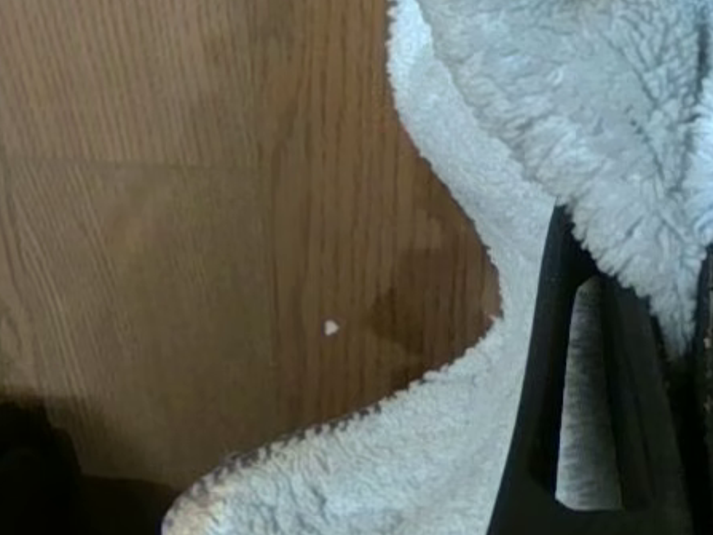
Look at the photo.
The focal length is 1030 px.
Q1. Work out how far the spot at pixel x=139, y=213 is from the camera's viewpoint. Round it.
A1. 21 inches, roughly.

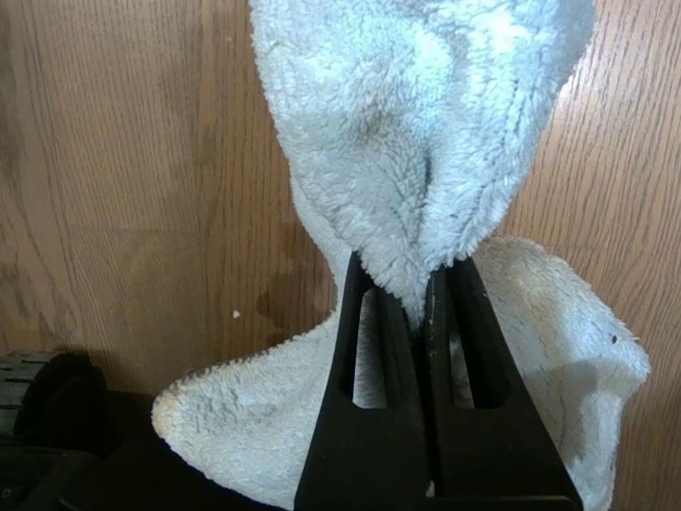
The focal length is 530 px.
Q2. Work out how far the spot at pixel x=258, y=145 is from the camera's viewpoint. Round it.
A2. 18 inches, roughly.

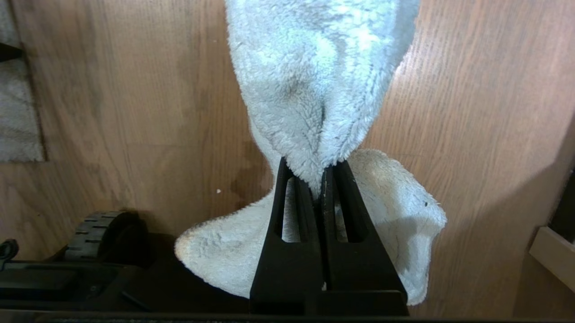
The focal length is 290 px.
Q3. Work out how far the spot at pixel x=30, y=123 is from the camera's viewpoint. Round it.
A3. 20 inches, roughly.

